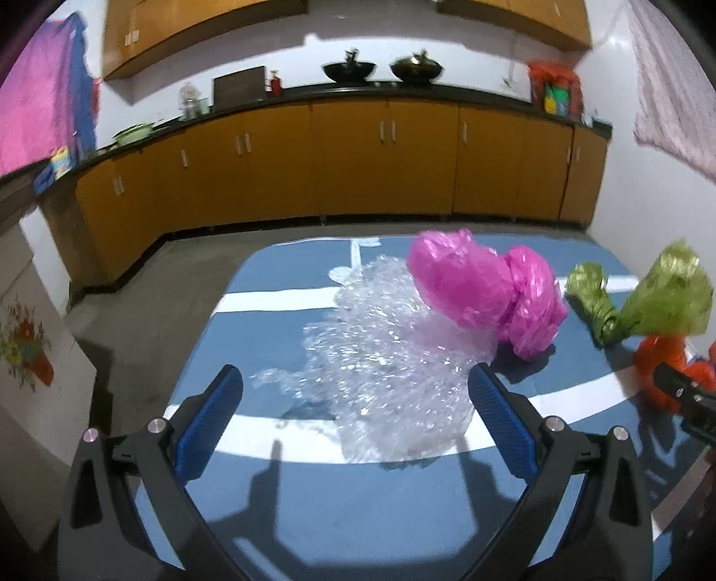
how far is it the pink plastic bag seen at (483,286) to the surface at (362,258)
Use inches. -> 7.2in
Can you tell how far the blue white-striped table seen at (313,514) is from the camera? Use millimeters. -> 107mm
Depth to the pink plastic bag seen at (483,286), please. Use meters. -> 0.132m
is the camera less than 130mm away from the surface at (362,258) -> no
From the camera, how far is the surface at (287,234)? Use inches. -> 58.3in
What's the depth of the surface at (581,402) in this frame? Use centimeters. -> 13.7cm
